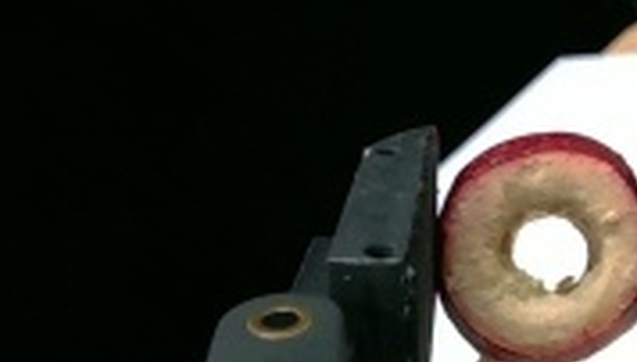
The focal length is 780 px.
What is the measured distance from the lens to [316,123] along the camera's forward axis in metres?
1.347

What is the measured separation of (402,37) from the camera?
1382mm

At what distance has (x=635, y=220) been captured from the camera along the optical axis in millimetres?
91

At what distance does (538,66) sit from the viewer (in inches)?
58.26

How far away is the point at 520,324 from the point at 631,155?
0.373 metres

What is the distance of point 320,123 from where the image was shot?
4.423 ft

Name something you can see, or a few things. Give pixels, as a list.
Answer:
- cored fruit ring (549, 249)

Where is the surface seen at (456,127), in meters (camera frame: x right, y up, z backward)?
(0.259, 0.100, -1.435)

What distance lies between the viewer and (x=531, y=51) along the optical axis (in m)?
1.472

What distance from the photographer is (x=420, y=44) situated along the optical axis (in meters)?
1.394

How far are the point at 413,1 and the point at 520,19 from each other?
0.763ft

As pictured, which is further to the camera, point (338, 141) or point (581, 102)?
point (338, 141)

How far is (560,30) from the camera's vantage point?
148.5 centimetres

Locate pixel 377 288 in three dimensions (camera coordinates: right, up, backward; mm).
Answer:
(6, -10, -74)

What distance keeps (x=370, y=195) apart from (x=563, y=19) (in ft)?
4.971

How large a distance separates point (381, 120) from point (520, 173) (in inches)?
51.22
